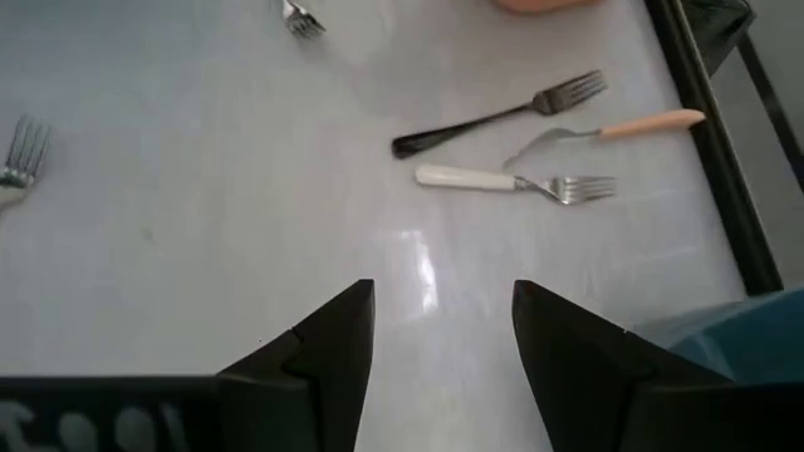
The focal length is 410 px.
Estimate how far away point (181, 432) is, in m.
0.035
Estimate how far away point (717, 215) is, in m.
0.356
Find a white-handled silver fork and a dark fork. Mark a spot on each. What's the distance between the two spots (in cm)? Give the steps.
White-handled silver fork: at (29, 148), depth ≈ 30.0 cm
Dark fork: at (559, 98), depth ≈ 37.0 cm
Gap in the image plane ≈ 42.4 cm
Depth gap = 37.0 - 30.0 = 7.0 cm
Distance = √(gap in the image plane² + depth gap²) = √(42.4² + 7.0²) = 43.0 cm
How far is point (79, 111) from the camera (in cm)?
31.4
